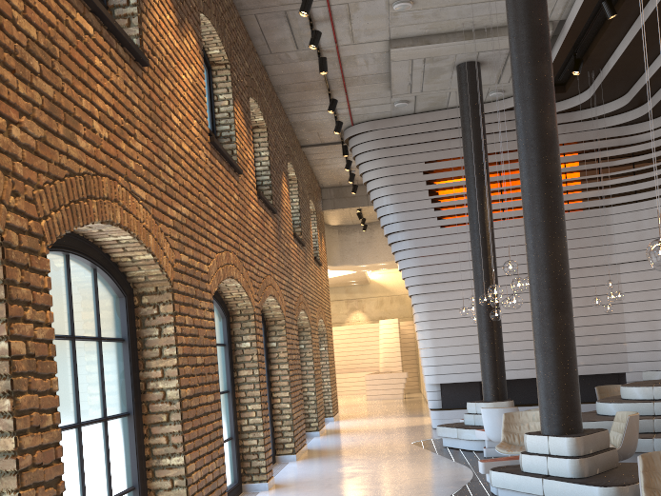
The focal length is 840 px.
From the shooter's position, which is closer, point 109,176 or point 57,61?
point 57,61

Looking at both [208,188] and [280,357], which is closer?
[208,188]

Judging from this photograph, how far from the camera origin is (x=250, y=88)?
1171 centimetres

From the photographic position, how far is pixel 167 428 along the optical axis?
6427mm

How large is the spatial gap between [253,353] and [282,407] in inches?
117

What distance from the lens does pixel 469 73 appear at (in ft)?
44.3

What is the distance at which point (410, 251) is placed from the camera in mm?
16706

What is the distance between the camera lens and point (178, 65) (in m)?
7.57

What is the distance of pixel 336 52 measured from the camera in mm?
13046

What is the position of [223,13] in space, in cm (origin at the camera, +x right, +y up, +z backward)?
(-126, 272, -1015)

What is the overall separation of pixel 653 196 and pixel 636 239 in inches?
31.1

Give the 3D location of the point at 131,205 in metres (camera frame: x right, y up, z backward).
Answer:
(-1.35, 0.29, -5.73)

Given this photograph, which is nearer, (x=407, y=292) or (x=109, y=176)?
(x=109, y=176)

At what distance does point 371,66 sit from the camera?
13.8m

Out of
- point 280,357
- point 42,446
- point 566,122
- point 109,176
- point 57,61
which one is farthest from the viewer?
point 566,122

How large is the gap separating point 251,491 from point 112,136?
5.87 metres

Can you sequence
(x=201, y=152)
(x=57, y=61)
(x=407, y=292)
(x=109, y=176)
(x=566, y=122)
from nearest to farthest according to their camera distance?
1. (x=57, y=61)
2. (x=109, y=176)
3. (x=201, y=152)
4. (x=566, y=122)
5. (x=407, y=292)

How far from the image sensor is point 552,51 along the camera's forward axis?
1364 cm

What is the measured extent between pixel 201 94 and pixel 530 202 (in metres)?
3.33

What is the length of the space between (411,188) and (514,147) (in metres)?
2.06

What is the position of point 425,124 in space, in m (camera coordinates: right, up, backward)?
(1.81, 2.35, -16.55)

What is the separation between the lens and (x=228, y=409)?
997cm

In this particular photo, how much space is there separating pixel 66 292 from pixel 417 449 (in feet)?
29.1
